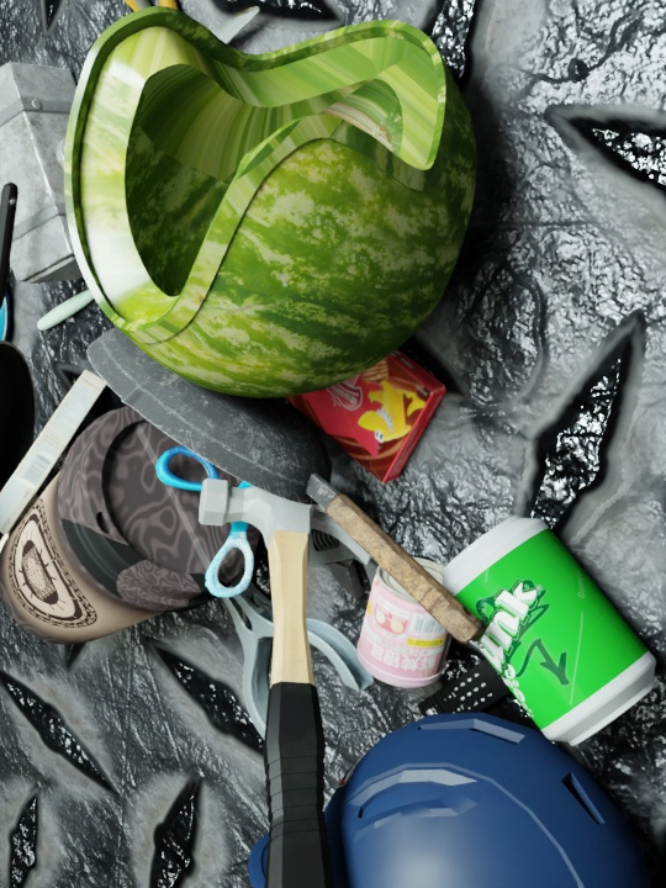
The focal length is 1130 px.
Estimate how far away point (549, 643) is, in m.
0.712
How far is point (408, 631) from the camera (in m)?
0.808
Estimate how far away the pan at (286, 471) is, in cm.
78.2
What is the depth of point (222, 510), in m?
0.884
